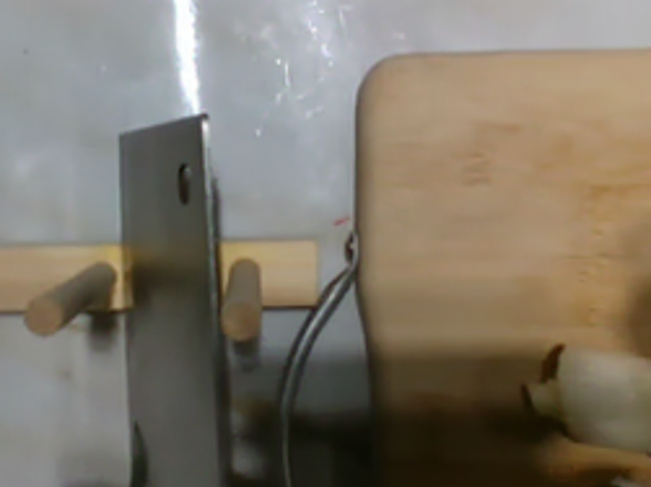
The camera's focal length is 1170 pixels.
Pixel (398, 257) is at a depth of 34.6 centimetres.
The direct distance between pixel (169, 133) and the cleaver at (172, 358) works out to 6.0 centimetres.
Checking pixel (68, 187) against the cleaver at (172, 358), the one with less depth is the cleaver at (172, 358).
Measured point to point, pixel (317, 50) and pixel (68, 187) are 8.7 centimetres apart.
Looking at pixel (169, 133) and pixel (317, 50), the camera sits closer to pixel (169, 133).
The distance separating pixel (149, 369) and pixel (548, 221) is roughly 12.2 centimetres.
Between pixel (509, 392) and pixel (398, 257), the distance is 5.0 centimetres.
